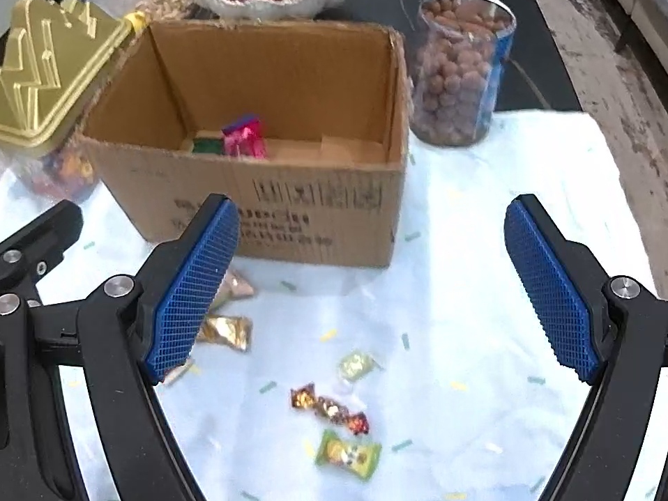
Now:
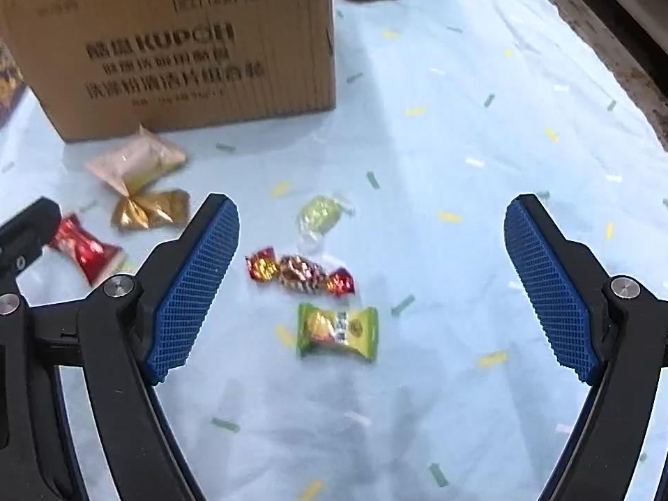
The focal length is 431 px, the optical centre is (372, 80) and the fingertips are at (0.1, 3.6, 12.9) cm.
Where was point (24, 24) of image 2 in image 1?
[115, 172]
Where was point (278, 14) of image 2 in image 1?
[350, 217]
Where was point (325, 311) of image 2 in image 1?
[343, 441]
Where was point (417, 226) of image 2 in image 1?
[431, 387]
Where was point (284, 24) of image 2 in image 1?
[355, 222]
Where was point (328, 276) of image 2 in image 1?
[350, 417]
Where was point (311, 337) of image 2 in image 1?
[327, 457]
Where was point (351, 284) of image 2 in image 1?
[366, 427]
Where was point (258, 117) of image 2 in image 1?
[321, 263]
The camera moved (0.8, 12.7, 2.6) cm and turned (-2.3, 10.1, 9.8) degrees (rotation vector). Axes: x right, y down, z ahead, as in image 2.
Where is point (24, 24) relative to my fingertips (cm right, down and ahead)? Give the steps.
In image 1: (115, 172)
Lens distortion: too large to triangulate
Depth ≈ 20.8 cm
Right of the camera ≈ -22.4 cm
Down from the camera ≈ -3.6 cm
From the fingertips = (right, down, depth) - fingertips = (-22.4, -3.6, 20.8) - (0.1, 3.6, 12.9) = (-22.5, -7.2, 7.9) cm
Between the fingers? no
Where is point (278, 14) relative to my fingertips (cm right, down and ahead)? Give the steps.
In image 1: (350, 217)
Lens distortion: small
With the camera's turn undone = (350, 217) rotated by (2.3, -10.1, -9.8) degrees = (296, 209)
Shift in y = 209 - 14 = 195 px
Pixels from centre = 209 - 80 = 129 px
Depth = (focal length * move down - pixels from centre * move ahead) / shift = (431 * 12.7 - 129 * 2.6) / 195 = (5473.7 - 335.4) / 195 = 5138.3 / 195 = 26.4 cm
Right of the camera ≈ -5.9 cm
Down from the camera ≈ -4.1 cm
From the fingertips = (right, down, depth) - fingertips = (-5.9, -4.1, 26.4) - (0.1, 3.6, 12.9) = (-6.0, -7.7, 13.5) cm
Between the fingers? no
